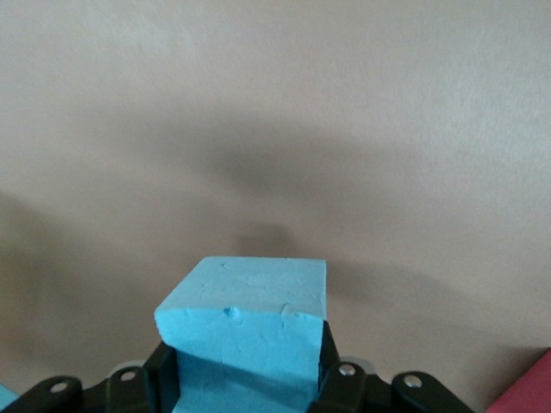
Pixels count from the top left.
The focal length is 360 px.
Query: How far back from the lens is the light blue block at pixel x=246, y=338, in millimetres? Answer in a sentence.
Result: The light blue block at pixel x=246, y=338 sits about 121mm away.
Query: please estimate depth for the spot at x=40, y=15
(Unit: millimetres) Tell me briefly.
Result: 261mm from the camera.
Query: What depth does the camera see the spot at x=542, y=280 at, in millimetres? Tell me briefly.
Result: 204mm, roughly.
Query: Relative to the camera, is the spot at x=62, y=259 nearer than the spot at x=293, y=32? Yes or no?
Result: no
Query: What is the true 3D distance from the spot at x=527, y=267 to the light blue block at pixel x=246, y=338, in millimetres? Tell me briefly.
Result: Roughly 178mm in a straight line.
Query: distance camera the spot at x=527, y=267
(Unit: millimetres) Tell me briefly.
Result: 205mm from the camera.
Query: Tell me how far into the scene the spot at x=325, y=70 sits, measured from the camera. (Unit: millimetres) Answer in a sentence.
Result: It's roughly 214mm from the lens.
Query: In three-dimensional space, how far apart are the spot at x=293, y=32 and the spot at x=325, y=70, in millimetres? Tell me briefly.
Result: 30mm
